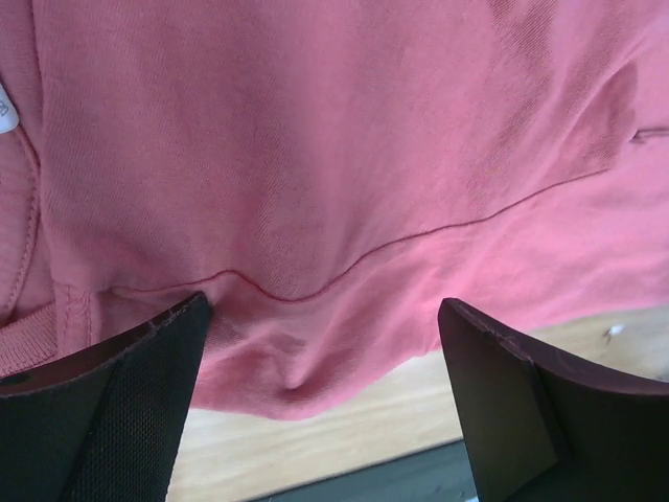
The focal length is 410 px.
Question: Which way in the frame, right or left, does the white label at [7, 112] need to be nudged to align with the gripper?
Answer: right

Question: The white label at [7, 112] stays where it is. Does the cloth at [330, 166] need to be moved left or right to reach it?
Answer: left

